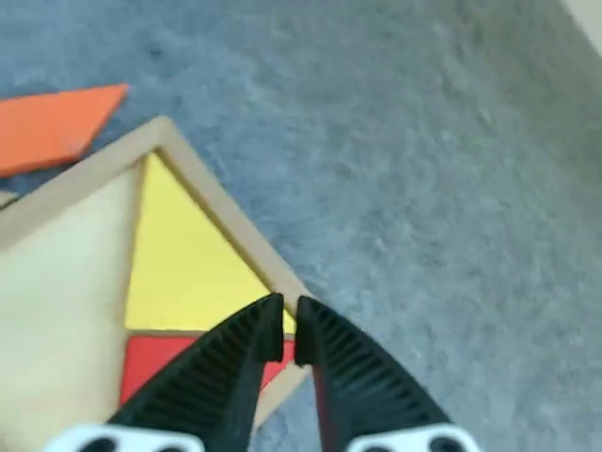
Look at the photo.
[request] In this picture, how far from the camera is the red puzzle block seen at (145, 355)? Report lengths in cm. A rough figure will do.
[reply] 16
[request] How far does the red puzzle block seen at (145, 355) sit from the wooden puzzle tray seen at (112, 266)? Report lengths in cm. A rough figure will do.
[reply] 3
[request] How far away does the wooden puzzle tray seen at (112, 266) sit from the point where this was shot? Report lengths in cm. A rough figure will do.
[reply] 16
